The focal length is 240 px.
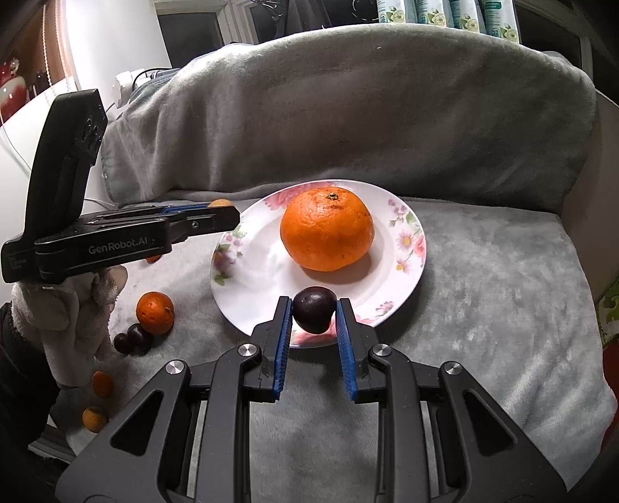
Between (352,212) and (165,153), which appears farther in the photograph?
(165,153)

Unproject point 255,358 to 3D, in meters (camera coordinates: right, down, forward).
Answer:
(-0.019, 0.039, 0.072)

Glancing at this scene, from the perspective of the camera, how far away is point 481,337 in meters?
0.13

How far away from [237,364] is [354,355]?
3.9 cm

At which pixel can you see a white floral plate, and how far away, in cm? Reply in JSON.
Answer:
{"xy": [254, 279], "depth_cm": 20.0}

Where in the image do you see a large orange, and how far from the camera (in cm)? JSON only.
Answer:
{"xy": [327, 228], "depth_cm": 16.2}

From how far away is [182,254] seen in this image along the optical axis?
0.26 m

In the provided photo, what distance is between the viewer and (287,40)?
0.17 metres

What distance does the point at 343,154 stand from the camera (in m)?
0.25

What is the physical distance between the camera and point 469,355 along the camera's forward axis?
0.400 feet

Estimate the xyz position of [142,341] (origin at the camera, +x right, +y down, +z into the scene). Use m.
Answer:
(-0.157, 0.091, 0.167)

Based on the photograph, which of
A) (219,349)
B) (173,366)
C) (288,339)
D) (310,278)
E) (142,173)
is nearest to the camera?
(173,366)

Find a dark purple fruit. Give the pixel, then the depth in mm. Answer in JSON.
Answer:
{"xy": [313, 314], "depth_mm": 111}

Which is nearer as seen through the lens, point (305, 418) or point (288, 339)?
point (288, 339)

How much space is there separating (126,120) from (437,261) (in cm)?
47.5

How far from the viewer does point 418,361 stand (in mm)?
131

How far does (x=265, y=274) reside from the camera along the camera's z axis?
0.21m

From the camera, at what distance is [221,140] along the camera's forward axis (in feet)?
0.89

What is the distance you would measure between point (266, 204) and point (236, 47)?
0.675ft

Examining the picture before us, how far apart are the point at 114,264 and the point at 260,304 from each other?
11.5 cm
